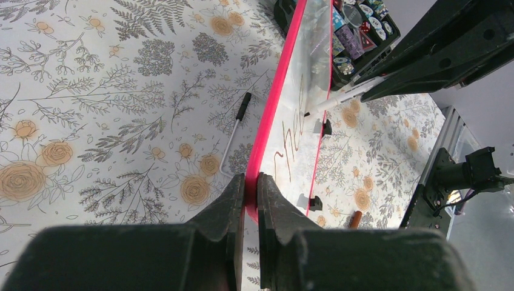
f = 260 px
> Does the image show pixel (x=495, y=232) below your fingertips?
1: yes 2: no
1
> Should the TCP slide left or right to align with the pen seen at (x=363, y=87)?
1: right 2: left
1
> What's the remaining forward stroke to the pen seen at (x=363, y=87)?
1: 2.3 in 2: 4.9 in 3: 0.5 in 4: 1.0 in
2
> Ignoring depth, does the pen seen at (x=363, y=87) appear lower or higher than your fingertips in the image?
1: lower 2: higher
2
